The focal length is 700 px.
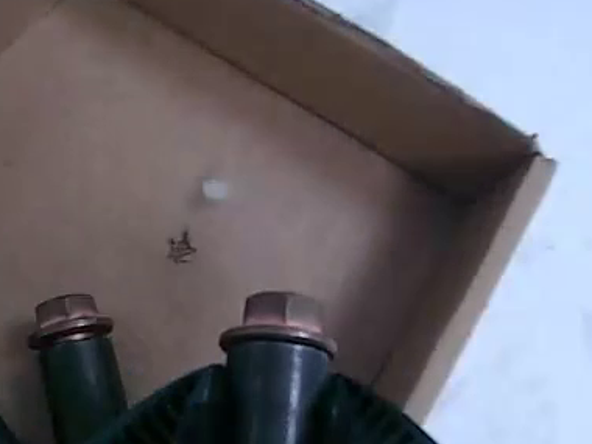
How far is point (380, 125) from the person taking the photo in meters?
0.218

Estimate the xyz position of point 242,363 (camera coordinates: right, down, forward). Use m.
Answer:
(-0.010, 0.026, 0.128)

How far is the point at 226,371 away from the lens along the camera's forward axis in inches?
5.15

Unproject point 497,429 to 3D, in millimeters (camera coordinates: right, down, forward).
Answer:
(58, 60, 200)

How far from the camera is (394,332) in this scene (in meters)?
0.208

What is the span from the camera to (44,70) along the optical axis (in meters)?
0.224

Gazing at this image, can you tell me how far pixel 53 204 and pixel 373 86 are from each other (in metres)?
0.099

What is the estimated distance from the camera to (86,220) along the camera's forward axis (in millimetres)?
207

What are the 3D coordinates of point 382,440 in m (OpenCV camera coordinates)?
(0.013, 0.034, 0.107)

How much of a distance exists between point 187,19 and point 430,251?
0.106 meters

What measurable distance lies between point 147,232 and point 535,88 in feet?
0.467

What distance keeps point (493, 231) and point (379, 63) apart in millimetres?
56

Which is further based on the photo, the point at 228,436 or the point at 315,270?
the point at 315,270

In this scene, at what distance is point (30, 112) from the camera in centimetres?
21.8

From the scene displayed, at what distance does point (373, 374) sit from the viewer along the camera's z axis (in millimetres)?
202

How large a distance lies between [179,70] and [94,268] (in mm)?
71

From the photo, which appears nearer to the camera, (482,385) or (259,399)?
(259,399)

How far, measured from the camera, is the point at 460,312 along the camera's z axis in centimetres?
17.3

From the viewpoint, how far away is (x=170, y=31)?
23.5cm

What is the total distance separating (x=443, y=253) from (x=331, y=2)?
95 millimetres

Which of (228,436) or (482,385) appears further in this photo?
(482,385)
